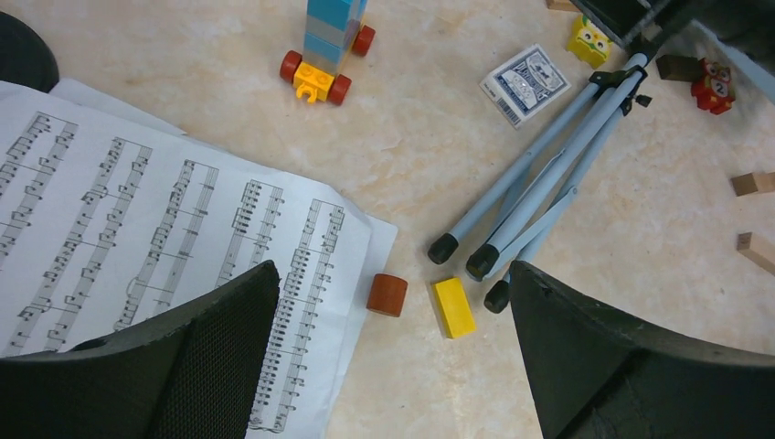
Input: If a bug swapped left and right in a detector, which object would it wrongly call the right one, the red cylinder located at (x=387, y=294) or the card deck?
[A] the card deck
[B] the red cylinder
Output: [B]
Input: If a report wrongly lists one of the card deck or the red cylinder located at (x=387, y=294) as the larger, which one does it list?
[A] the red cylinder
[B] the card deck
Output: [A]
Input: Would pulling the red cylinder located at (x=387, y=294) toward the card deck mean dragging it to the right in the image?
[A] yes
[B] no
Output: [A]
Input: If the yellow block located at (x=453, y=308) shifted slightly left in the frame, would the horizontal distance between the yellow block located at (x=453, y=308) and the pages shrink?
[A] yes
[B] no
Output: [A]
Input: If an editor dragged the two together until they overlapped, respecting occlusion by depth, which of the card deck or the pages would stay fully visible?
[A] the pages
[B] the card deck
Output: [A]
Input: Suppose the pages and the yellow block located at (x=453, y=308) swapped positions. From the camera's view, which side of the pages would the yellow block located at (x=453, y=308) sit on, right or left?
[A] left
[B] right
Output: [A]
